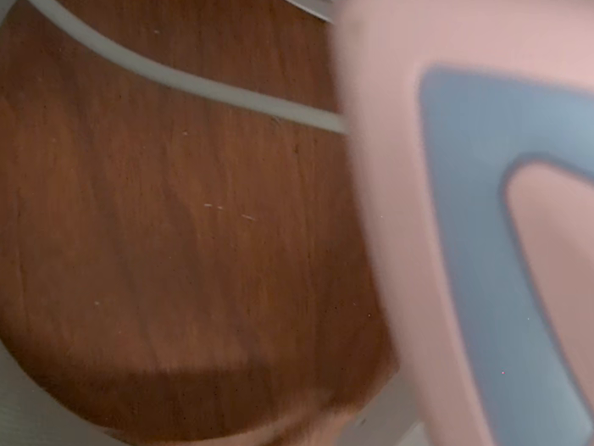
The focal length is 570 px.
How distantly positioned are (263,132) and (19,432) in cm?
10.8

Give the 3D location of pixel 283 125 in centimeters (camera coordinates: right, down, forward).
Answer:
(-0.2, -3.1, 21.5)

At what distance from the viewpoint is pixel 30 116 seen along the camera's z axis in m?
0.20

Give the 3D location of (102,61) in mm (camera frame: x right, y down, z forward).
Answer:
(-53, -44, 207)

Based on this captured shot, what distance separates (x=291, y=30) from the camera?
0.21 metres

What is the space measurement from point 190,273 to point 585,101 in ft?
0.60

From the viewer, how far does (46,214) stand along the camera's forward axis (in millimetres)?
206

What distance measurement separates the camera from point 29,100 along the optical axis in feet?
0.67

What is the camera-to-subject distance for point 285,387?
21.7 cm

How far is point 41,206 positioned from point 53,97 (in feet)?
0.10

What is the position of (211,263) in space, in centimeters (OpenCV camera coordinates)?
(-2.6, 1.4, 21.3)

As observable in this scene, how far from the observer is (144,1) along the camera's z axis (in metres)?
0.21

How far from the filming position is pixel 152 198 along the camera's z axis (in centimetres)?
21.0

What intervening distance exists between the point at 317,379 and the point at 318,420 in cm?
1.5

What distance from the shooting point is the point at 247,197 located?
0.21 metres

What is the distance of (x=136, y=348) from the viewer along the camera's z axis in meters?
0.21

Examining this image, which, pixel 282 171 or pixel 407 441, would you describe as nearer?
pixel 407 441

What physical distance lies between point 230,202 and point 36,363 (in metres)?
0.07
